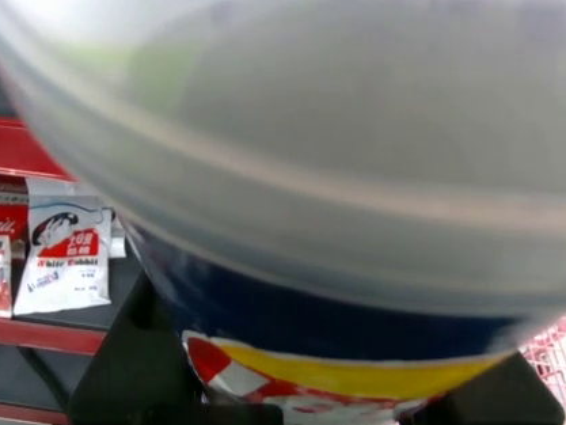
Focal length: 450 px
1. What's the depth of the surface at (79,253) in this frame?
The surface at (79,253) sits about 63 cm away.
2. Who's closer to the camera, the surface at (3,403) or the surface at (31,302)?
The surface at (31,302).
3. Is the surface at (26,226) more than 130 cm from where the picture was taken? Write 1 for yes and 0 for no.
0
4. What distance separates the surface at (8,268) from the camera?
Depth: 62 cm.
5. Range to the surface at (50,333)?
I'd say 62 cm.
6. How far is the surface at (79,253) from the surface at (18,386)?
Somewhere around 49 cm.
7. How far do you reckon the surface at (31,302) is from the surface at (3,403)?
Somewhere around 46 cm.
